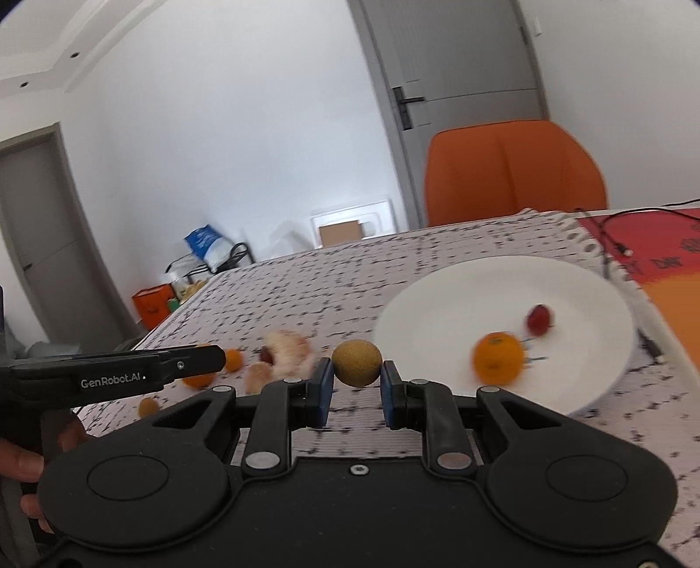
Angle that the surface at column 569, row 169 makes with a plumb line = 25 deg
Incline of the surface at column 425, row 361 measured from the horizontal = 24 deg
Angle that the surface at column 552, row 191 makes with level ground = 69 deg
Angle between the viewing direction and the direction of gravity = 65 deg
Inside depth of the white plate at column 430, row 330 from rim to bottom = 3.2 cm
